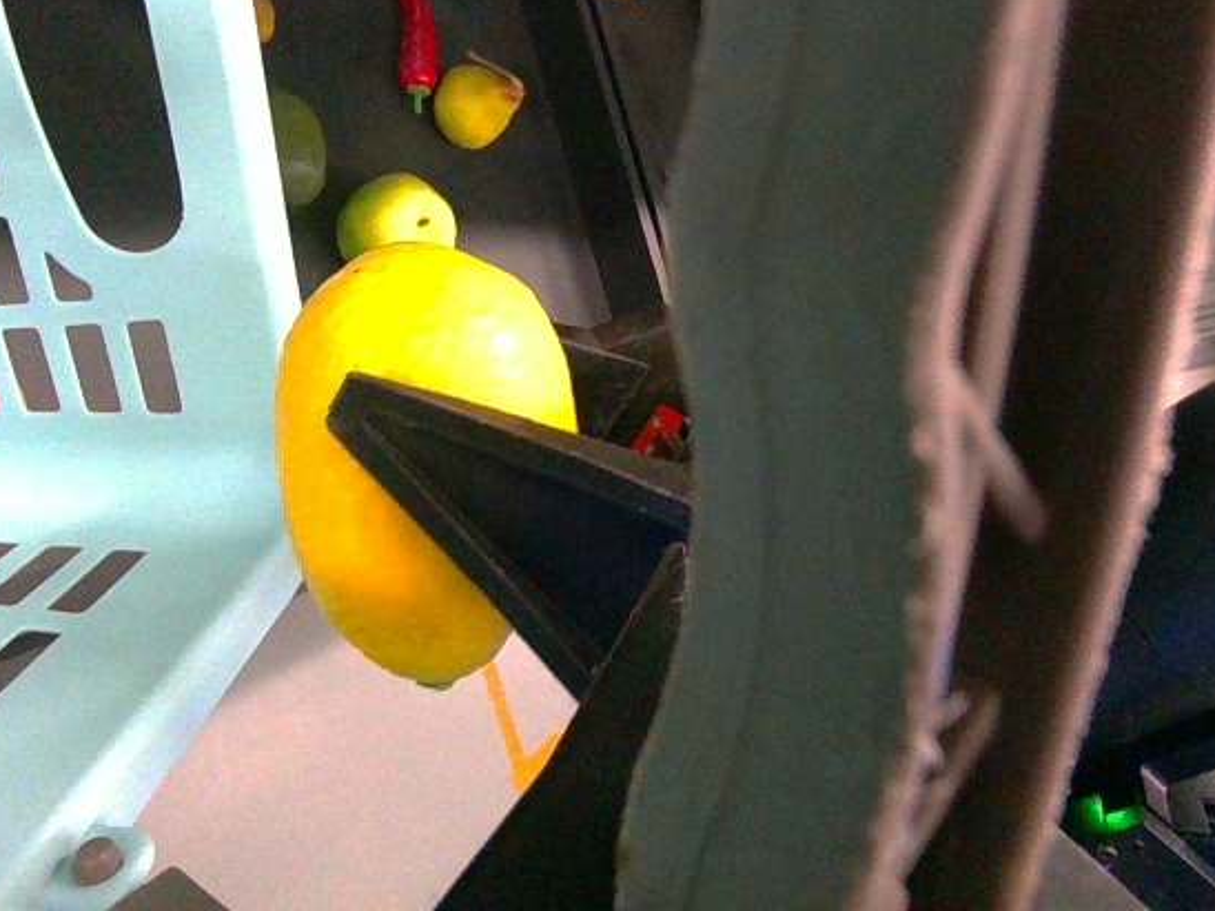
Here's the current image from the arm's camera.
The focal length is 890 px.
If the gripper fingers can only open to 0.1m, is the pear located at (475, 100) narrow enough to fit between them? Yes
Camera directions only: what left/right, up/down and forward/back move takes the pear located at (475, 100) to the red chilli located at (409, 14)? 0.057m left, 0.073m up, 0.004m back
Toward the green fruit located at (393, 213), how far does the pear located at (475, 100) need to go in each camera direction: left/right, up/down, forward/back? 0.032m left, 0.124m down, 0.134m back
